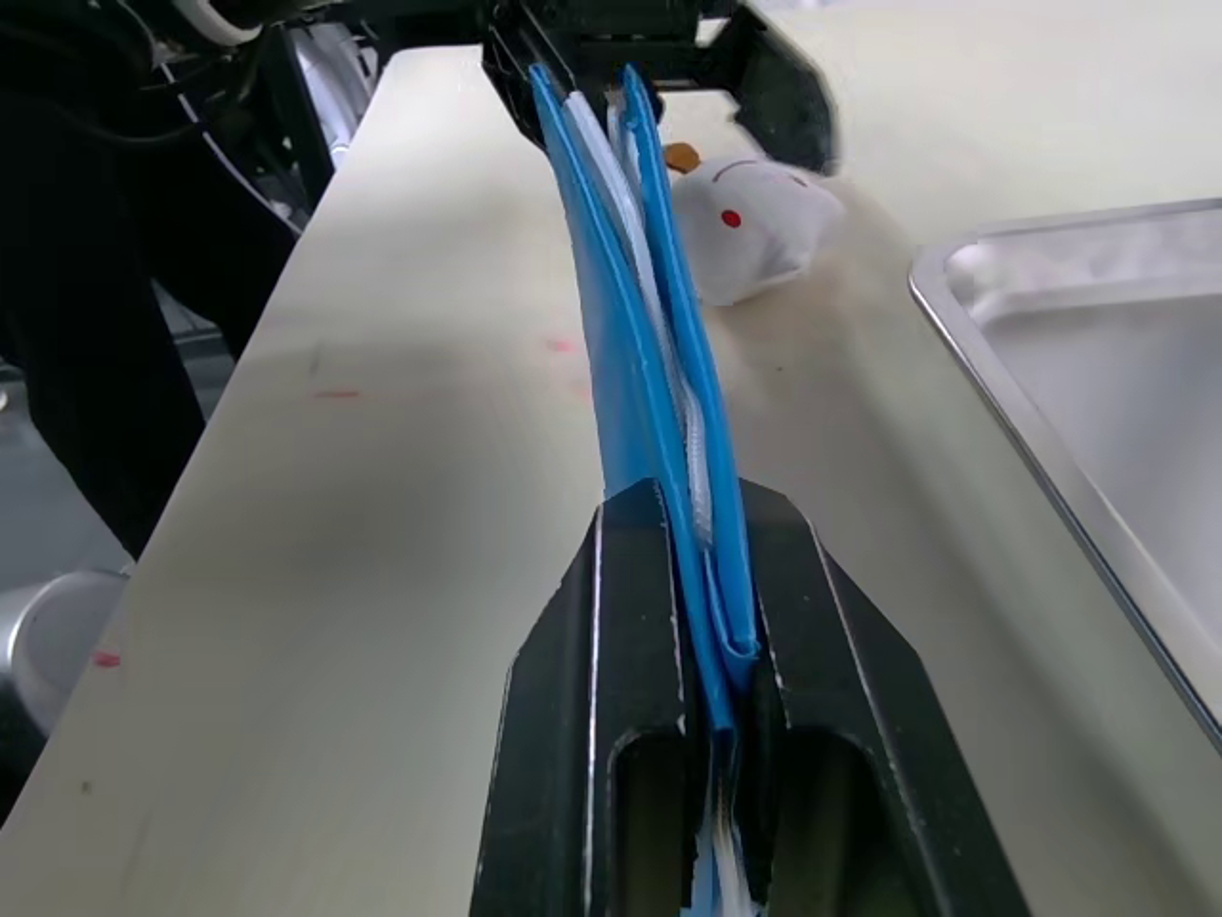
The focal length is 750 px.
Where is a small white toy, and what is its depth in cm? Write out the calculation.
Pixel: (758, 216)
Edges: (734, 157), (784, 282)
Apparent size = sqrt((784 - 734)**2 + (282 - 157)**2) = 135 px
Physical size ~ 4.6 cm
Depth = focal length * physical size / apparent size = 750 * 4.6 / 135 = 25.6 cm
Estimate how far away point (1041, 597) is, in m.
0.176
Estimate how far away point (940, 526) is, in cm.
19.5
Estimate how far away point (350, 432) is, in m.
0.258
